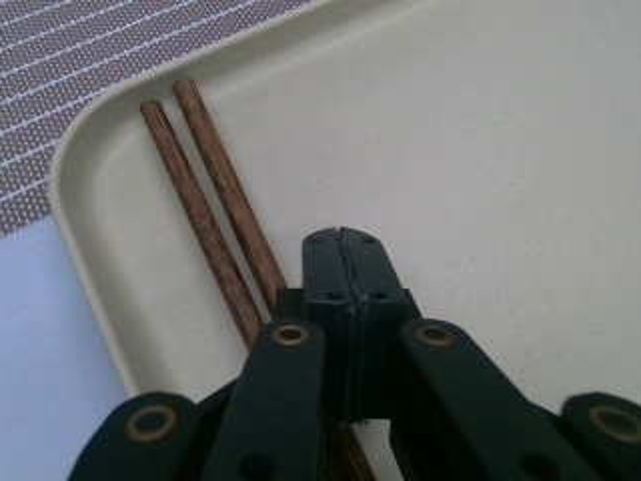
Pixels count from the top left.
(1) What distance separates the chopsticks @ 195,195 from the camera? (Unit: centimeters) Use a full sentence.
Solution: The range from the camera to the chopsticks @ 195,195 is 12.2 centimeters.
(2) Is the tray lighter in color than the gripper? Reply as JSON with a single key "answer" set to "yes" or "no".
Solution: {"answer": "yes"}
(3) From where this photo was taken, how far away is the spot at pixel 281,33? (Unit: centimeters) Use a full sentence.
Solution: Seen from the camera, the spot at pixel 281,33 lies at a depth of 14.6 centimeters.
(4) At what distance from the camera does the spot at pixel 429,373 appear? (Unit: centimeters) Use a full sentence.
Solution: The spot at pixel 429,373 has a depth from the camera of 6.2 centimeters.
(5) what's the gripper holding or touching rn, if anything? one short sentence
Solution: The gripper's jaws are closed with nothing visible between them, and I can't tell if it's touching anything below.
(6) Checking: how far is the spot at pixel 171,243 from my camera right now? (Unit: centimeters) Use a full sentence.
Solution: The spot at pixel 171,243 lies at roughly 12.0 centimeters from the camera.
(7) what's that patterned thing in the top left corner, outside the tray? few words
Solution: gray woven-look surface with white lines
